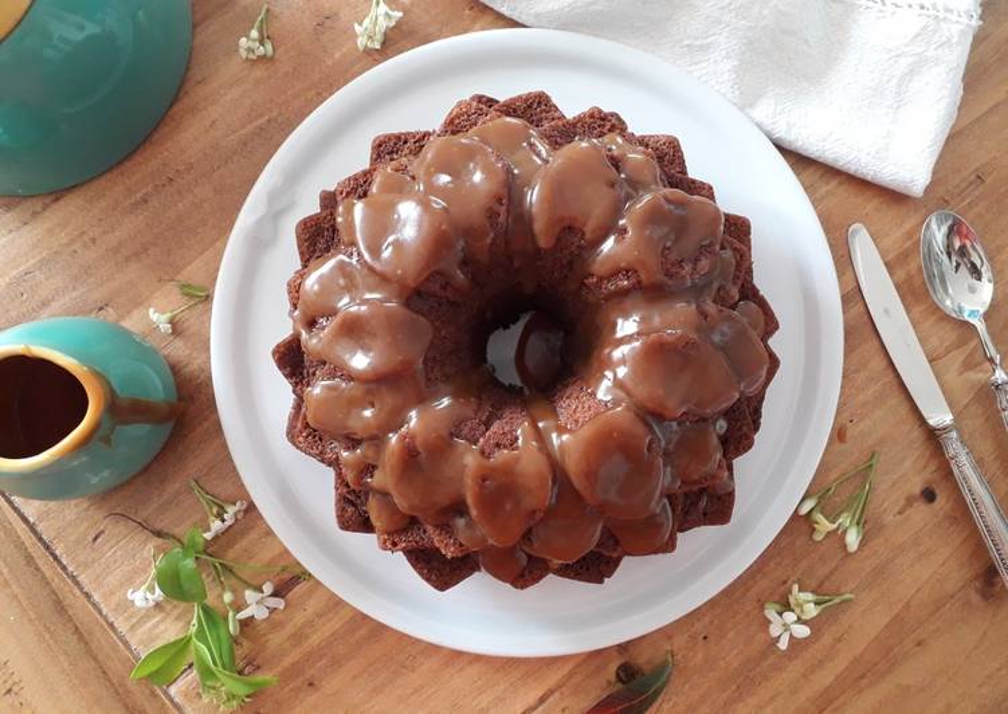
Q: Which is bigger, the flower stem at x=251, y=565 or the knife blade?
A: The knife blade.
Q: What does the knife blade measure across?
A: Close to 17 mm.
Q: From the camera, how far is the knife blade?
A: The depth is 663 mm.
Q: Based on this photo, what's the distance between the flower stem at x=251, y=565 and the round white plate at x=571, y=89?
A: Straight line: 294 mm.
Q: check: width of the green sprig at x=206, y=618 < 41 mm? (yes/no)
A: no
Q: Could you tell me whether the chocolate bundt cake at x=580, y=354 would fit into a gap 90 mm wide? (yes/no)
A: no
